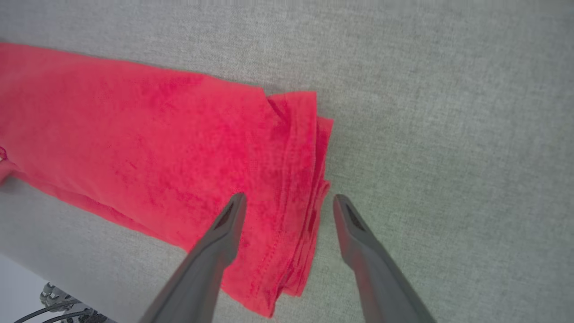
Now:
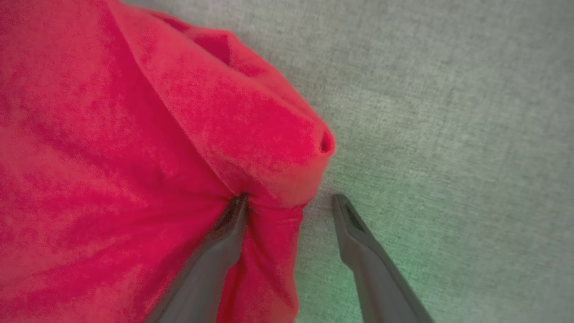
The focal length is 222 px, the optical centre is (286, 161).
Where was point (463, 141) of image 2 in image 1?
[429, 122]
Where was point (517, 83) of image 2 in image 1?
[466, 81]
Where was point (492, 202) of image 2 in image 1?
[456, 163]
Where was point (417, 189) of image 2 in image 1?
[400, 155]
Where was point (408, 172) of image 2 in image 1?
[393, 144]
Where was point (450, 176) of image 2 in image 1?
[423, 146]
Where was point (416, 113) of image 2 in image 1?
[395, 105]
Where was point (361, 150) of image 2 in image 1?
[360, 130]
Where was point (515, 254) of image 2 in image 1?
[479, 202]
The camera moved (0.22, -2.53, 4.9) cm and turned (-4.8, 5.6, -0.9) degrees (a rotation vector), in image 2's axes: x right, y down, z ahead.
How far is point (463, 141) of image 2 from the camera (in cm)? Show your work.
Match in image 1: (429, 122)
Lens distortion: small
Corrected for the turn = (429, 122) rotated by (4.8, -5.6, 0.9) degrees = (403, 107)
Parallax in x = 403 − 463 = -60 px
Pixels from centre = 403 − 286 = 117 px
Depth = (focal length × move right − pixels from centre × move ahead) ÷ parallax = (222 × 0.22 − 117 × 4.9) ÷ (-60) = (48.84 − 573.3) ÷ (-60) = -524.46 ÷ (-60) = 8.7 cm
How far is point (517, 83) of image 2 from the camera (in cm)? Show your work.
Match in image 1: (466, 81)
Lens distortion: too large to triangulate
Depth ≈ 8.4 cm
